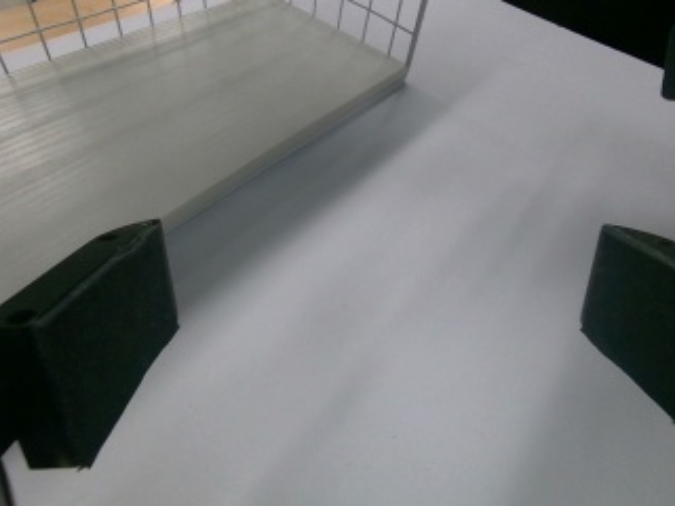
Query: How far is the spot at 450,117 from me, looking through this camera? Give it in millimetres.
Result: roughly 339 mm
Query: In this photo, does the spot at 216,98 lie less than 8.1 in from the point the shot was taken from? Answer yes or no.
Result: no
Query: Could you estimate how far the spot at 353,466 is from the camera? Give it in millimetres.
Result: roughly 176 mm
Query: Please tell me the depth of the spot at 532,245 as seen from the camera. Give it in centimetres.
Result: roughly 26.7 cm
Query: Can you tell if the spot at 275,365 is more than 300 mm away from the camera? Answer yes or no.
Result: no
